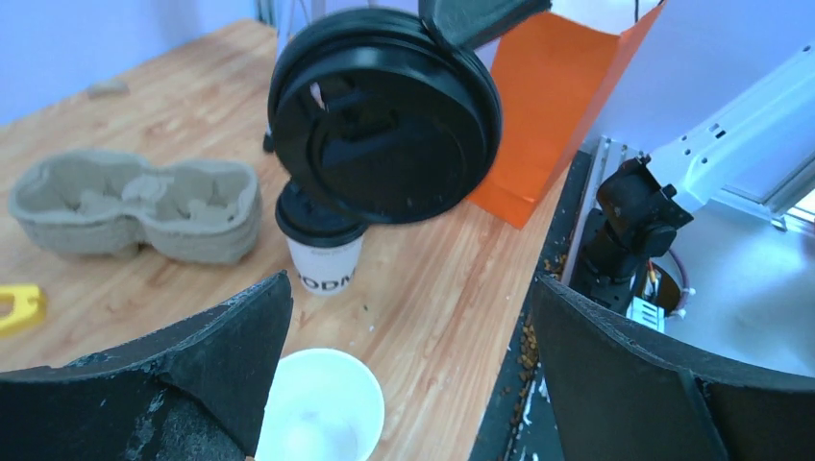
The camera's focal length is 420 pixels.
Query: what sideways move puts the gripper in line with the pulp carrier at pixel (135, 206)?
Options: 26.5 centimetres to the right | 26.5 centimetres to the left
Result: 26.5 centimetres to the left
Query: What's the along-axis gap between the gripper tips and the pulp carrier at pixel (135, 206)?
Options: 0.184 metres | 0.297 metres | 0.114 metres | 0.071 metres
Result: 0.184 metres
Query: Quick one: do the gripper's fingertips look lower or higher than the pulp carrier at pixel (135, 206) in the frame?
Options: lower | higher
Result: lower
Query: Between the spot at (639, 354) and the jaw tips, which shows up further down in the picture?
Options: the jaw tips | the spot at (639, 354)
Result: the spot at (639, 354)
